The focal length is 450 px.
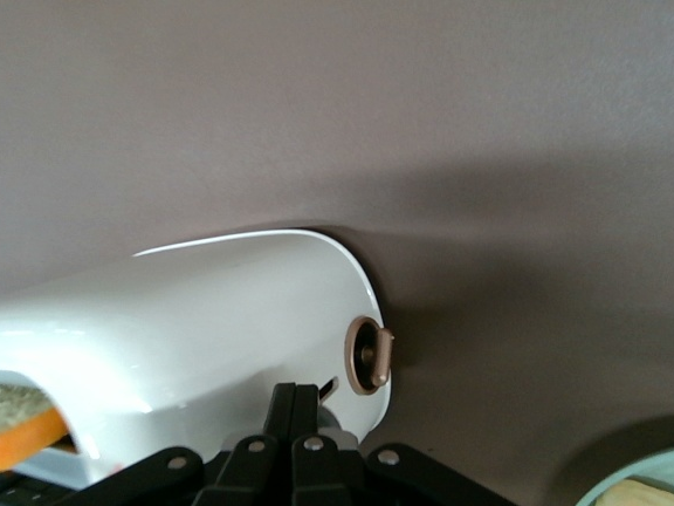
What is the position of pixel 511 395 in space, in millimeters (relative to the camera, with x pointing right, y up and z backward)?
(95, -78, -248)

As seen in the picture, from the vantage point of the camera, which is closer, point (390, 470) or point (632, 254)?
point (390, 470)

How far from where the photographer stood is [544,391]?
0.786ft

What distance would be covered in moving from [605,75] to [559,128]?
0.090ft

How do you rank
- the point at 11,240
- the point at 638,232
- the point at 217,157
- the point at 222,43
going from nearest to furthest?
1. the point at 638,232
2. the point at 222,43
3. the point at 217,157
4. the point at 11,240

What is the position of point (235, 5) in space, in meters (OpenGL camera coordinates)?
(-0.063, 0.154, -0.274)

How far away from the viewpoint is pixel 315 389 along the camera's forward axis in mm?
141

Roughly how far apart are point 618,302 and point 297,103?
7.92 inches

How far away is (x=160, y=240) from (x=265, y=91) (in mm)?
150

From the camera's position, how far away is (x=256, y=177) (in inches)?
11.63

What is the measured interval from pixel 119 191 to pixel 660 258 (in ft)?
1.195

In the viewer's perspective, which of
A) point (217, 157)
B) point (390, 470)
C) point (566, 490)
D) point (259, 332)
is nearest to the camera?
point (390, 470)

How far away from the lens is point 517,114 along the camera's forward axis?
0.708 feet

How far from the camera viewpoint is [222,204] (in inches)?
12.37

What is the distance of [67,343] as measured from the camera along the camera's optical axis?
0.507 feet

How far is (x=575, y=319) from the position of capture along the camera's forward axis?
0.736 feet

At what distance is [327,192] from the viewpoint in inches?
10.78

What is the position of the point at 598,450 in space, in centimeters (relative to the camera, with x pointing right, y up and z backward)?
(13.4, -10.1, -23.3)

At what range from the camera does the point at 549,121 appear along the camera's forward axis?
21.0 centimetres

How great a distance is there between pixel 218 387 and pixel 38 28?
380 millimetres

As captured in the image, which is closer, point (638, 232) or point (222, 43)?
point (638, 232)

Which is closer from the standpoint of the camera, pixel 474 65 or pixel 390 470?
pixel 390 470

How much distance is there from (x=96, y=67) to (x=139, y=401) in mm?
306
